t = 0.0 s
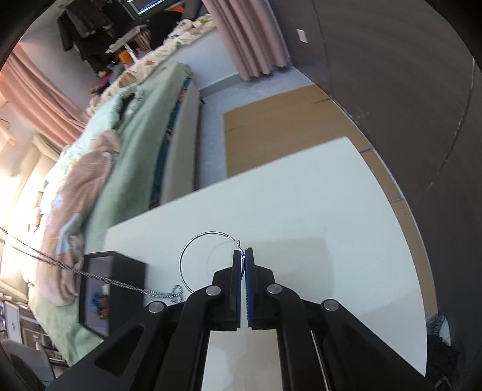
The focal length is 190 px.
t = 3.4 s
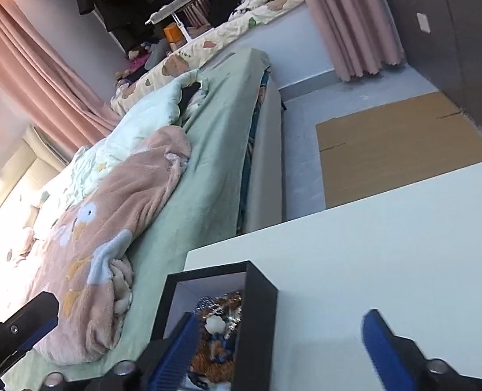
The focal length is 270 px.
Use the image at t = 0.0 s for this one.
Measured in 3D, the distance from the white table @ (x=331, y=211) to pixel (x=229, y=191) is 12 cm.
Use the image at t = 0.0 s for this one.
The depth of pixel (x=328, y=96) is 89 cm.
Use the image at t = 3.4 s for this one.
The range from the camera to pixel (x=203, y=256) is 36 cm.
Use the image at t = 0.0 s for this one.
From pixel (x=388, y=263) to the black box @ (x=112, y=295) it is 28 cm.
